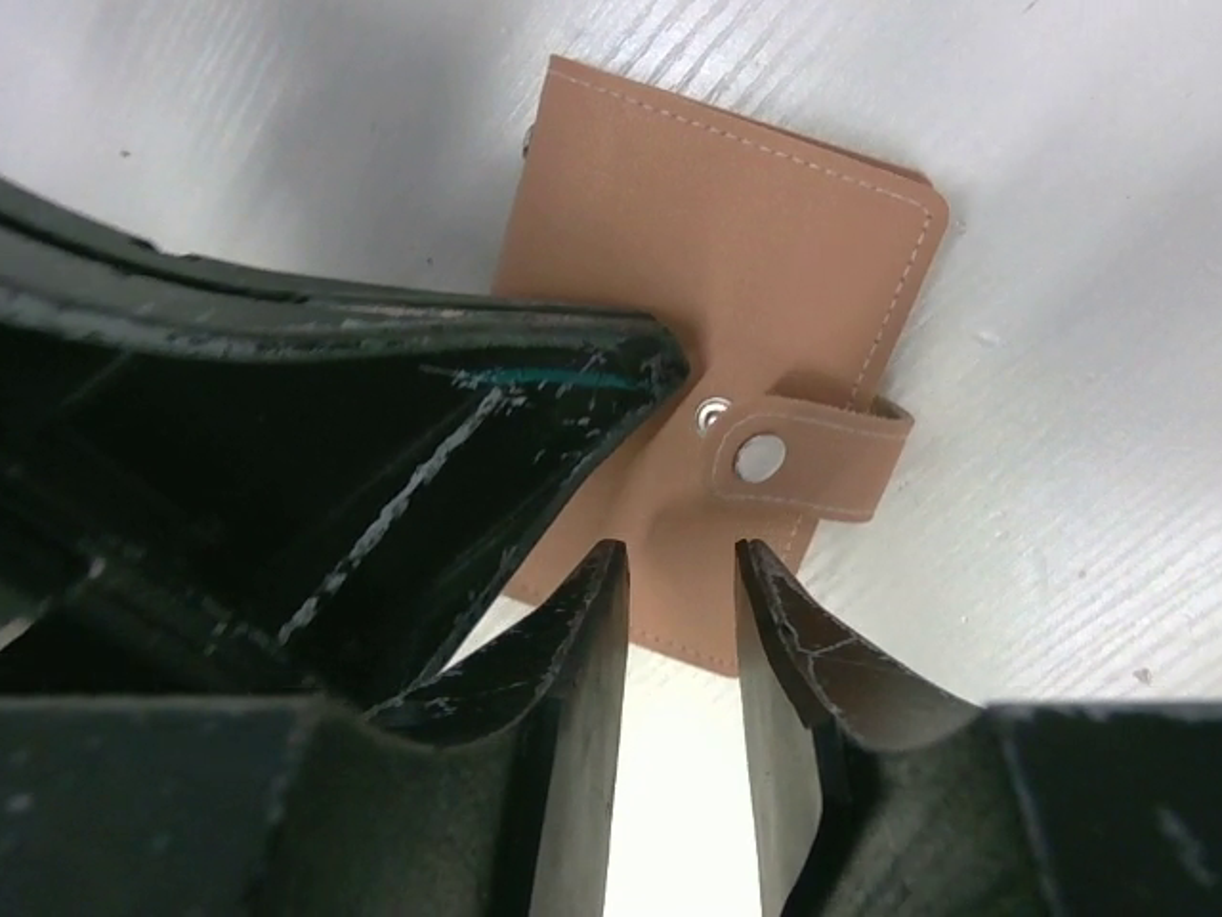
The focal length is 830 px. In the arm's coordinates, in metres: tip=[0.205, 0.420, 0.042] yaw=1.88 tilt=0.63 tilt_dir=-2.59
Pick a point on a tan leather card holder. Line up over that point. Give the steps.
Tan leather card holder: at (705, 220)
Going straight down, the gripper lands at: (694, 520)
Gap right in the image ≈ 0.002 m
Gap up in the image ≈ 0.058 m
Image right, in the arm's axes = (cos(yaw), sin(yaw)) = (cos(1.88), sin(1.88)) = (-0.304, 0.953)
Image up, in the arm's axes = (-sin(yaw), cos(yaw)) = (-0.953, -0.304)
Move = gap right × image right + gap up × image up = 0.002 × (-0.304, 0.953) + 0.058 × (-0.953, -0.304) = (-0.056, -0.016) m
Target = tip + move = (0.205, 0.420) + (-0.056, -0.016) = (0.149, 0.404) m
Distance to move = √((-0.056)² + (-0.016)²) = 0.058 m
Already lined up (within 0.02 m)? 0.058 ≥ 0.02, so no
